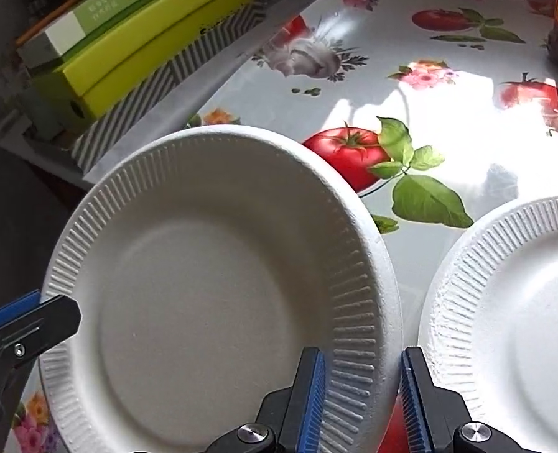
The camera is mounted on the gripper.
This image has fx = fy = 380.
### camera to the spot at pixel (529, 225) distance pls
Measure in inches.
The spot at pixel (529, 225) sits about 6.3 in away.

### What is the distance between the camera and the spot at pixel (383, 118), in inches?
It's about 10.4 in away.

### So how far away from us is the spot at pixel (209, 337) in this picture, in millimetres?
147 mm.

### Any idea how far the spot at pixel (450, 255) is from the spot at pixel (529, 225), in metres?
I get 0.048 m.

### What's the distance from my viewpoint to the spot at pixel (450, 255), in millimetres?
162 mm or so.

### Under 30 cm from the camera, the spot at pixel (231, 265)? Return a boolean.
True

